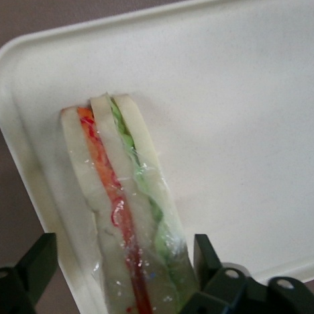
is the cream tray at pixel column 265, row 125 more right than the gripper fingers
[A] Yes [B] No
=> A
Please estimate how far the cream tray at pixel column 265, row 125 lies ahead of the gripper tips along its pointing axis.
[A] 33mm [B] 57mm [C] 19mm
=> B
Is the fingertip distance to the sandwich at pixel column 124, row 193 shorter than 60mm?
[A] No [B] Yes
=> B
